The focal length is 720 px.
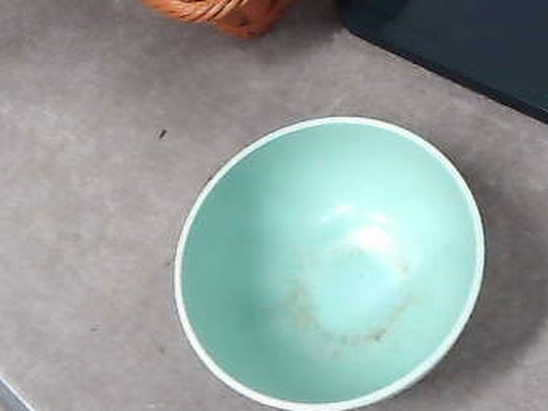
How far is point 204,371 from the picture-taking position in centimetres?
33.1

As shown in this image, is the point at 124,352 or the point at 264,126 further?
the point at 264,126

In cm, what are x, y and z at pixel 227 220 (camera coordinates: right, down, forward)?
(-2.0, 0.7, 31.3)

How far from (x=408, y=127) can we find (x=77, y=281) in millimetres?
184

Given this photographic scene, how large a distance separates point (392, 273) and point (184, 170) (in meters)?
0.13

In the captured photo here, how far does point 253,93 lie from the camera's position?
389 mm

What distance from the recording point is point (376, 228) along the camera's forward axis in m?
0.33

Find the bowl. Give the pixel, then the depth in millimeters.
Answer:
(328,265), 331 millimeters

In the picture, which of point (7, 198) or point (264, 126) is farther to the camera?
point (7, 198)

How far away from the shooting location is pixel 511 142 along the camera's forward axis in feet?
1.09

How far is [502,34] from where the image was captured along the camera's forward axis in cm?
35.3

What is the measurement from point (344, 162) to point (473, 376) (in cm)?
10.3

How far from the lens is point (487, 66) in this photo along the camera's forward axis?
1.141ft

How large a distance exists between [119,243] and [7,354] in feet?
0.27

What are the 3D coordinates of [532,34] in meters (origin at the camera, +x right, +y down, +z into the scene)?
(0.119, -0.078, 0.348)

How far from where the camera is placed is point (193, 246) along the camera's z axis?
299 millimetres

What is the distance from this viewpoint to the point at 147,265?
36.4 cm

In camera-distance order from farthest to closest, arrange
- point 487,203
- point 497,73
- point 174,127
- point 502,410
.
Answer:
1. point 174,127
2. point 497,73
3. point 487,203
4. point 502,410
